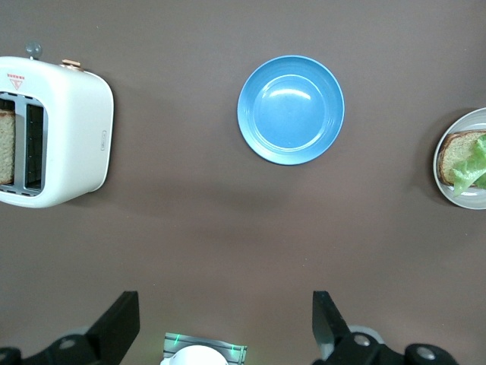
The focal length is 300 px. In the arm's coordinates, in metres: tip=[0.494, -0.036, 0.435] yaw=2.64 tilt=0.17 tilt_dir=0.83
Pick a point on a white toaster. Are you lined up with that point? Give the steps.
White toaster: pixel (61, 103)
Going straight down, the gripper lands at: (249, 161)
Offset right in the image ≈ -0.267 m
Offset up in the image ≈ 0.119 m
Image right, in the arm's axes = (cos(yaw), sin(yaw)) = (cos(2.64), sin(2.64)) = (-0.877, 0.481)
Image up, in the arm's axes = (-sin(yaw), cos(yaw)) = (-0.481, -0.877)
Move = offset right × image right + offset up × image up = -0.267 × (-0.877, 0.481) + 0.119 × (-0.481, -0.877) = (0.177, -0.233) m
New position = tip + move = (0.494, -0.036) + (0.177, -0.233) = (0.671, -0.269) m
Distance to move = √(0.177² + (-0.233)²) = 0.293 m
Lined up (within 0.02 m)? 0.293 ≥ 0.02, so no
